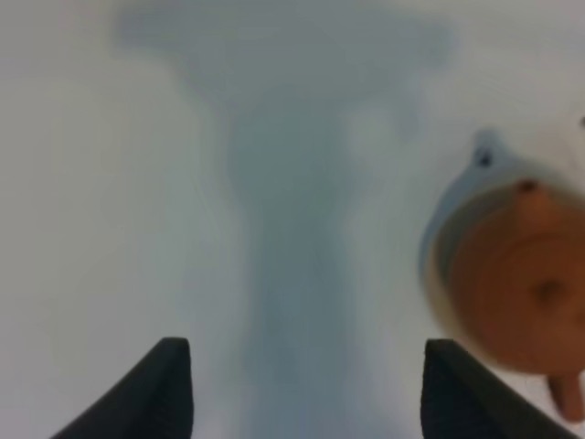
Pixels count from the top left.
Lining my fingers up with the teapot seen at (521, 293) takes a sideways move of 9.7 cm right.
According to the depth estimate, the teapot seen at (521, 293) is 24.9 cm from the camera.
